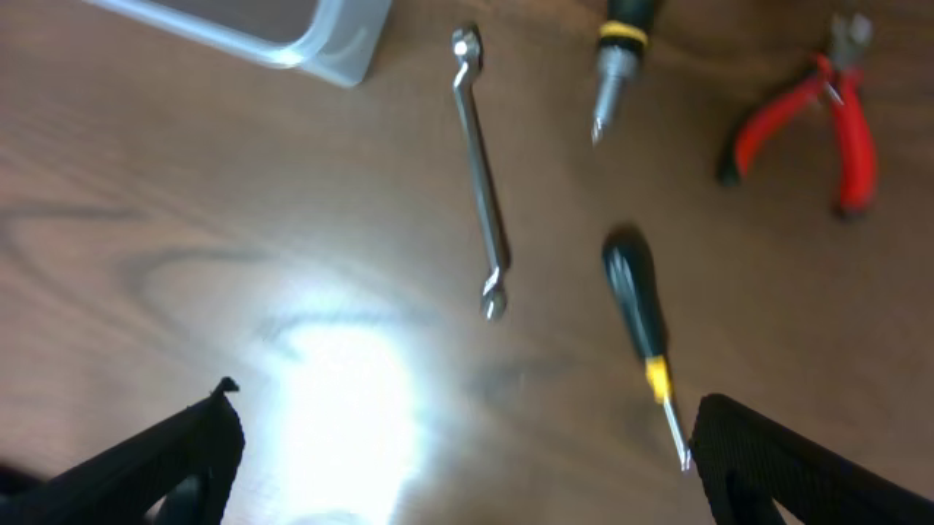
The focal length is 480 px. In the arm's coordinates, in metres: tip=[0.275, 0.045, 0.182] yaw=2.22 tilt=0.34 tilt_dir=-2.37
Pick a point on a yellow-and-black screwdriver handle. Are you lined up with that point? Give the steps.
Yellow-and-black screwdriver handle: at (631, 34)
Going straight down, the gripper lands at: (478, 289)
Offset right in the image ≈ 0.078 m
Offset up in the image ≈ 0.137 m
Image right, in the arm's axes = (cos(yaw), sin(yaw)) = (cos(2.22), sin(2.22)) = (-0.605, 0.797)
Image up, in the arm's axes = (-sin(yaw), cos(yaw)) = (-0.797, -0.605)
Move = offset right × image right + offset up × image up = 0.078 × (-0.605, 0.797) + 0.137 × (-0.797, -0.605) = (-0.156, -0.021) m
Target = tip + move = (0.275, 0.045) + (-0.156, -0.021) = (0.119, 0.024) m
Length of the move = √((-0.156)² + (-0.021)²) = 0.157 m
Lined up (within 0.02 m)? 0.157 ≥ 0.02, so no
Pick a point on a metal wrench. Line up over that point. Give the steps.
Metal wrench: at (469, 45)
Going straight down, the gripper lands at: (478, 289)
Offset right in the image ≈ -0.006 m
Offset up in the image ≈ 0.140 m
Image right, in the arm's axes = (cos(yaw), sin(yaw)) = (cos(2.22), sin(2.22)) = (-0.605, 0.797)
Image up, in the arm's axes = (-sin(yaw), cos(yaw)) = (-0.797, -0.605)
Move = offset right × image right + offset up × image up = -0.006 × (-0.605, 0.797) + 0.140 × (-0.797, -0.605) = (-0.108, -0.089) m
Target = tip + move = (0.275, 0.045) + (-0.108, -0.089) = (0.167, -0.044) m
Length of the move = √((-0.108)² + (-0.089)²) = 0.140 m
Lined up already (within 0.02 m)? 0.140 ≥ 0.02, so no
